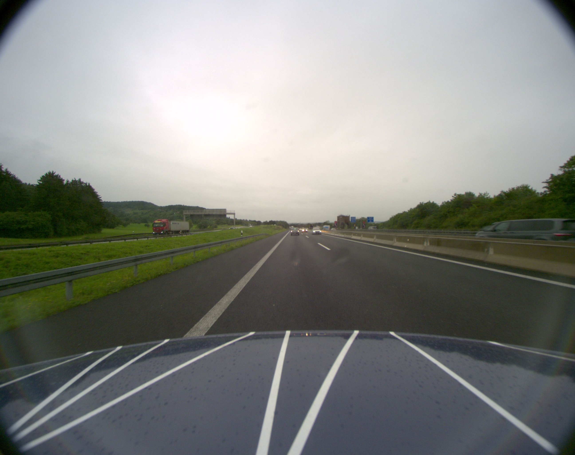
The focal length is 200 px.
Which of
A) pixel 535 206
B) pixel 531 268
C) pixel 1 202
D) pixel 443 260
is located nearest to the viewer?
pixel 531 268

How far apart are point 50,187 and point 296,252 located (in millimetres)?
69272

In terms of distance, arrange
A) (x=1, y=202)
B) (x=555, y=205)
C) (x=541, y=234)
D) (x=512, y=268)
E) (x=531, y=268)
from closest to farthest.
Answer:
(x=531, y=268)
(x=512, y=268)
(x=541, y=234)
(x=555, y=205)
(x=1, y=202)

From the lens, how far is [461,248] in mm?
8913

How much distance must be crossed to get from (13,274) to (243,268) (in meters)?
7.26

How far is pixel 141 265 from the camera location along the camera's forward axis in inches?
268

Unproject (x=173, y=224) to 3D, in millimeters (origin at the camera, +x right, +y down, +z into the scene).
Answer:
(-29409, -1450, 51714)

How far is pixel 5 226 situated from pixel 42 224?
17.2 ft

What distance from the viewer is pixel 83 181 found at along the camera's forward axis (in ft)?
244

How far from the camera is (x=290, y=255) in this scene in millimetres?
12202

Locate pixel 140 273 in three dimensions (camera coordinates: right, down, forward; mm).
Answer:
(-5517, 1637, 7530)

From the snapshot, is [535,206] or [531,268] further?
[535,206]

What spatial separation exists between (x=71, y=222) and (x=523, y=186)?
12099 cm

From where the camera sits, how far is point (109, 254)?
34.3 ft

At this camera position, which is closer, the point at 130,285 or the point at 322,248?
the point at 130,285

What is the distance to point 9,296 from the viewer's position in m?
3.70

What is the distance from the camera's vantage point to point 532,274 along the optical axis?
6.11 m

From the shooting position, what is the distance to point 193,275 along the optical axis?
25.0 feet

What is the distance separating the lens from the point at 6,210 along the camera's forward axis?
156ft

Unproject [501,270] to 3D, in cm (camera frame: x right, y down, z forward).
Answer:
(720, 139, 682)

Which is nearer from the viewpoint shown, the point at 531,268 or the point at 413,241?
the point at 531,268

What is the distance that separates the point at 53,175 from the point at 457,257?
274 ft

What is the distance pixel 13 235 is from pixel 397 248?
74154 millimetres
